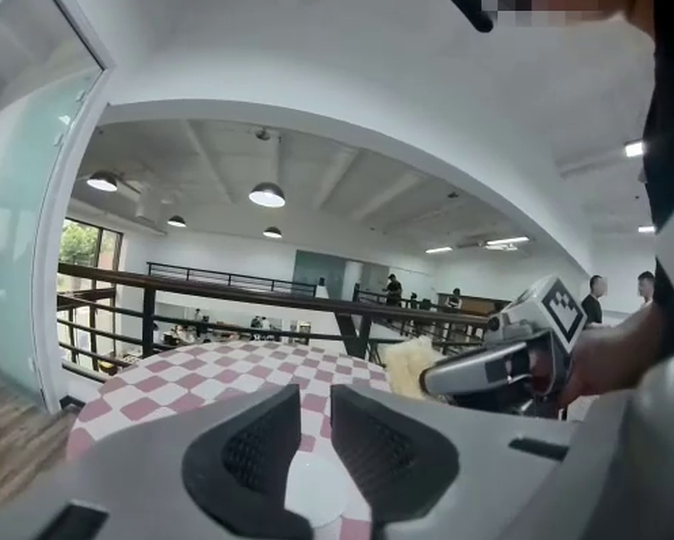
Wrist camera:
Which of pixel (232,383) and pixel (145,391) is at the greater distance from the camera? Pixel (232,383)
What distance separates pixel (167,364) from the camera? 479 millimeters
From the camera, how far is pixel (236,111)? 1106 millimeters
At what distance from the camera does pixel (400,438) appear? 58 millimeters
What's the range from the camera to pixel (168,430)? 43 millimeters
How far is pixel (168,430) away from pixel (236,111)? 1666 millimeters
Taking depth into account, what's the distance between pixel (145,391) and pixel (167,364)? 170 millimeters
